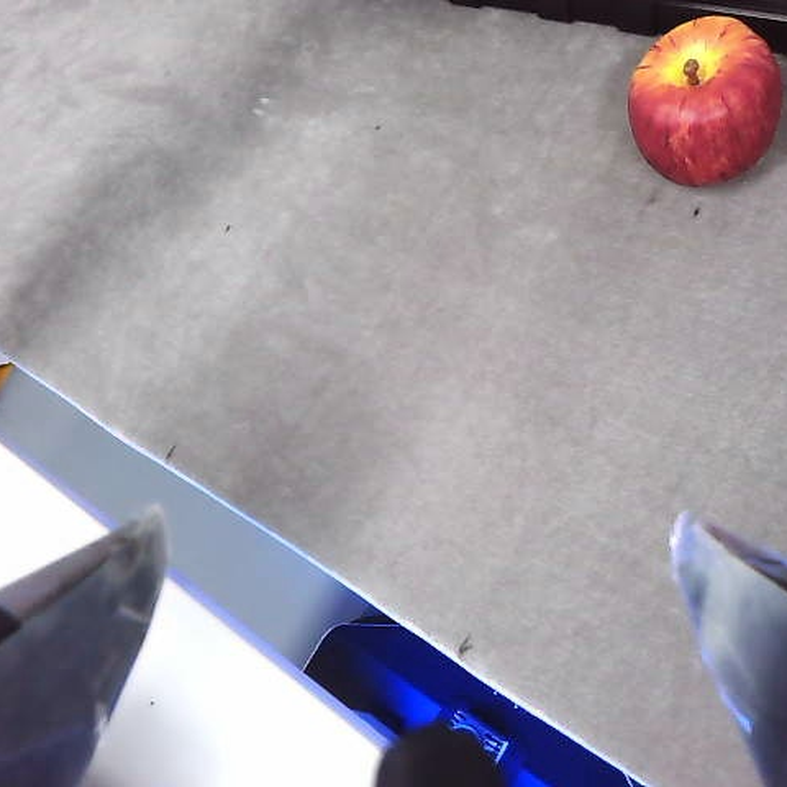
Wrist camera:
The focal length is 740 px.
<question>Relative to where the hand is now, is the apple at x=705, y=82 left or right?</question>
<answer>right</answer>
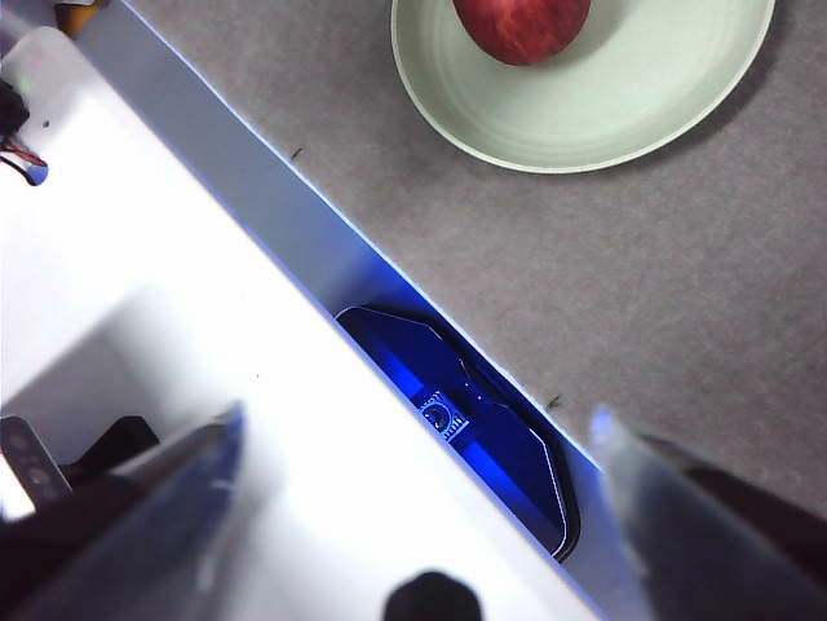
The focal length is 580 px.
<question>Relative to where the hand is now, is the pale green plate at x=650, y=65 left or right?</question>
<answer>right</answer>
